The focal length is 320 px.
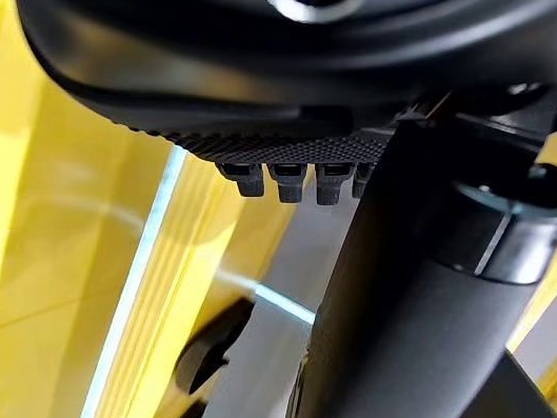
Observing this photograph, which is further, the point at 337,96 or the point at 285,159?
the point at 285,159

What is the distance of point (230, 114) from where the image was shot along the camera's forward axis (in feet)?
0.189

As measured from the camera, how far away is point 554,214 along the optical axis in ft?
0.141

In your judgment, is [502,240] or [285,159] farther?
[285,159]

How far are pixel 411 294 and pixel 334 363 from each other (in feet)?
0.083

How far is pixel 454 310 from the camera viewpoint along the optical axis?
0.050 m

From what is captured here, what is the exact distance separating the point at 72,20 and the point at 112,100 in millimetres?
14

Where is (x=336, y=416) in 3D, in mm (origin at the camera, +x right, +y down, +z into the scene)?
(13, 46, 67)

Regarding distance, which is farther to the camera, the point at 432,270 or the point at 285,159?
the point at 285,159

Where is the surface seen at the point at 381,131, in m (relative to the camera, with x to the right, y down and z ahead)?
(0.022, -0.017, 0.068)

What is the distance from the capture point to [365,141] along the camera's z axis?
79 millimetres

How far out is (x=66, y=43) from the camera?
0.052 metres

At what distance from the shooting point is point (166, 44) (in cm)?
4.8

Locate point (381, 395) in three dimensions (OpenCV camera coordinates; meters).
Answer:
(0.021, 0.037, 0.060)

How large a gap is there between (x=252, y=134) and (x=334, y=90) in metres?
0.024

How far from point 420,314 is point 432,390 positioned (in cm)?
1.7

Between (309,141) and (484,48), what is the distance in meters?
0.044

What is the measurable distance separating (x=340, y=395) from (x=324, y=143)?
0.193ft

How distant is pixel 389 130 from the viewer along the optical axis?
0.218 ft

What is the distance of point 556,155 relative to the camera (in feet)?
0.994

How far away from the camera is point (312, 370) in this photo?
75mm
